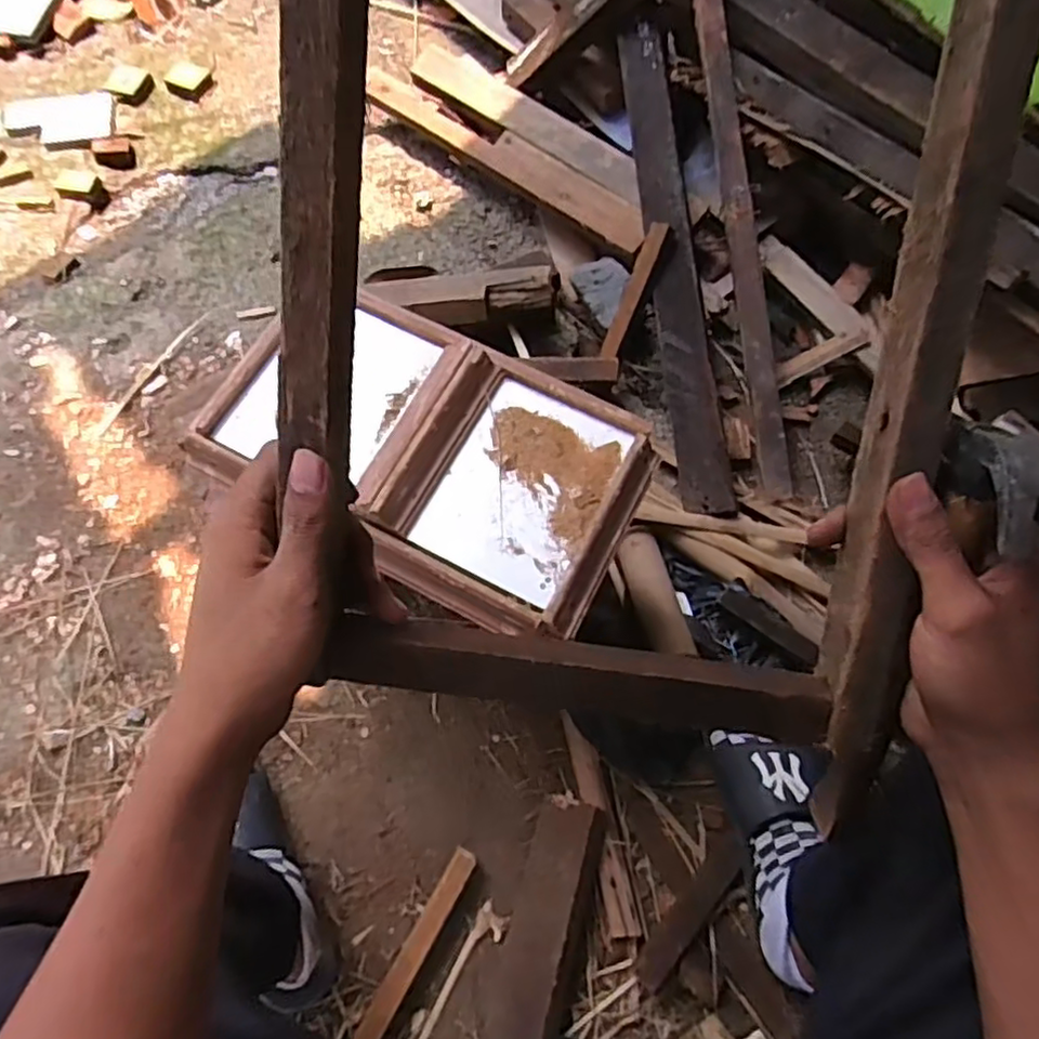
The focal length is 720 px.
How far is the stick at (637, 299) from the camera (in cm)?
91.4
